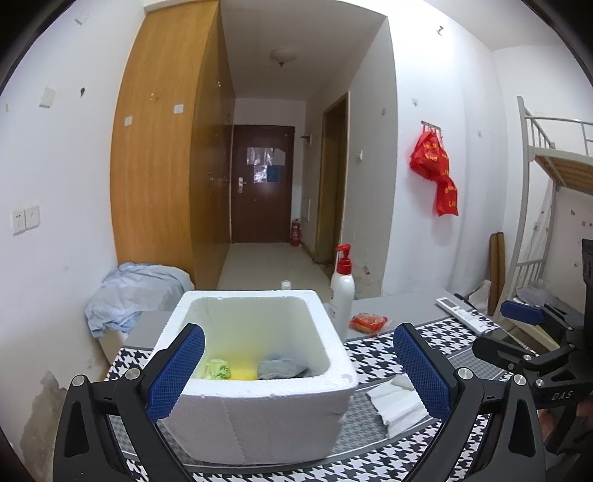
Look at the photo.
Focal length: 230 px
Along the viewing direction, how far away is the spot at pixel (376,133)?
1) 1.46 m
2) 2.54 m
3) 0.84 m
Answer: 1) 1.46 m
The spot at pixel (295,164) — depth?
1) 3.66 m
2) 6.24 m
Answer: 1) 3.66 m
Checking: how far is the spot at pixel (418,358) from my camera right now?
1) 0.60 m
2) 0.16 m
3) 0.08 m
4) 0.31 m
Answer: 3) 0.08 m
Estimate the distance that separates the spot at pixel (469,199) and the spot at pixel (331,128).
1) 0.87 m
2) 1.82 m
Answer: 2) 1.82 m
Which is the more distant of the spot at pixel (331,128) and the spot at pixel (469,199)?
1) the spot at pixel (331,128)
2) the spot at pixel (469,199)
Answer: 1) the spot at pixel (331,128)
